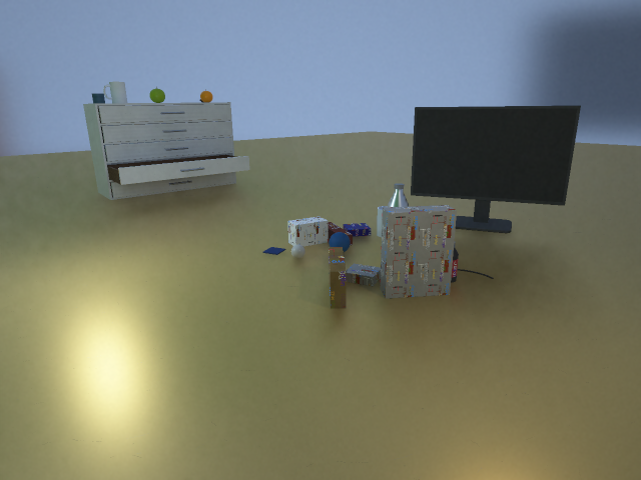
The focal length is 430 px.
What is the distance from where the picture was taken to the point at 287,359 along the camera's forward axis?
80.1 cm

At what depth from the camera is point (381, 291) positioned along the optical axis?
1085 millimetres

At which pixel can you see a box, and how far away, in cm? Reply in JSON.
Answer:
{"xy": [337, 278], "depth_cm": 97.4}

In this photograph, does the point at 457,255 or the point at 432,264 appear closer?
the point at 432,264

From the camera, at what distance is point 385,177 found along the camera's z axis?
2.754 metres

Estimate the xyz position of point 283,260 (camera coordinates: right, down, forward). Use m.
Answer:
(-0.111, 0.062, 1.311)

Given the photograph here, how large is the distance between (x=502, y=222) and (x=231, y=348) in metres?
1.222

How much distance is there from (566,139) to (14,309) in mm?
1695

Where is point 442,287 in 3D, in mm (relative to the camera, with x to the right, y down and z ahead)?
(297, 116, 1052)

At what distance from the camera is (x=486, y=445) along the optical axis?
0.594 metres

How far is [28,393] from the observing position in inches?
28.20

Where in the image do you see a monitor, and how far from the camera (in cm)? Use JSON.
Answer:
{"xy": [494, 157], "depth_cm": 156.5}

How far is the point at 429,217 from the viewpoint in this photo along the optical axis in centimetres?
99.4

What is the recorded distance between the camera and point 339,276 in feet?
3.192

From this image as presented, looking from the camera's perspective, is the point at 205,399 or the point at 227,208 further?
the point at 227,208

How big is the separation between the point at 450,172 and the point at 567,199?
2.668 ft

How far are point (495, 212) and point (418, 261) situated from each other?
0.983m

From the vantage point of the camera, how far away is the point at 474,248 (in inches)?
54.88

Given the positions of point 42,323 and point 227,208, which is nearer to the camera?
point 42,323
